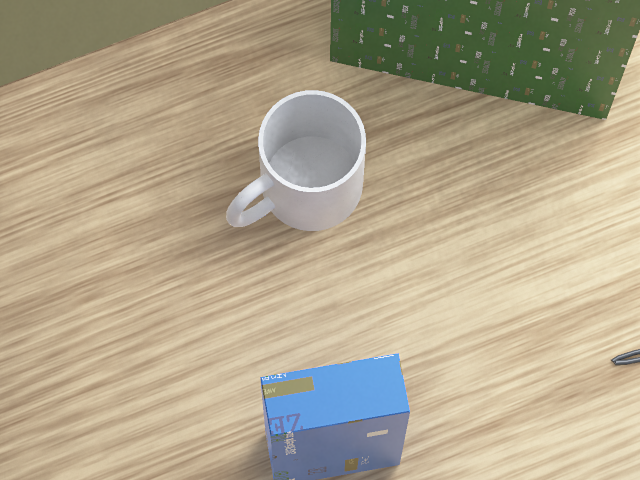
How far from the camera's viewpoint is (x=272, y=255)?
5.310 ft

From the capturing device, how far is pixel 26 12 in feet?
7.969

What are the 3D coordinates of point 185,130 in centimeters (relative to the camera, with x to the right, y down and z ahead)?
(-9.7, -7.9, 164.5)

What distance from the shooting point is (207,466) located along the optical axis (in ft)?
5.168

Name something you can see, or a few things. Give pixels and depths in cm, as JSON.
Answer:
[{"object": "box", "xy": [335, 418], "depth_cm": 140.7}]

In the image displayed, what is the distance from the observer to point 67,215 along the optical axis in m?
1.626

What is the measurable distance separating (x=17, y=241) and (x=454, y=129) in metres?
0.324

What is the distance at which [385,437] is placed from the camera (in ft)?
4.830

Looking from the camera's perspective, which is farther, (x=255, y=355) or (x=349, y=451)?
(x=255, y=355)

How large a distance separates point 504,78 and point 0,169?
36.6cm

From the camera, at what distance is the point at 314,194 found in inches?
60.67

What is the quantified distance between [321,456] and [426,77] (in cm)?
31.0

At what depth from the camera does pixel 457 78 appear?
1635 mm

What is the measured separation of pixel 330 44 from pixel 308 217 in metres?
0.130

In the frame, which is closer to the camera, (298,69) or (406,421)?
(406,421)

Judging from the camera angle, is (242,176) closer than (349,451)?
No

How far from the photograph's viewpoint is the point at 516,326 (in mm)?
1604

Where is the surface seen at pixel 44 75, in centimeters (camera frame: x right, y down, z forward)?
(-20.0, -12.0, 165.6)
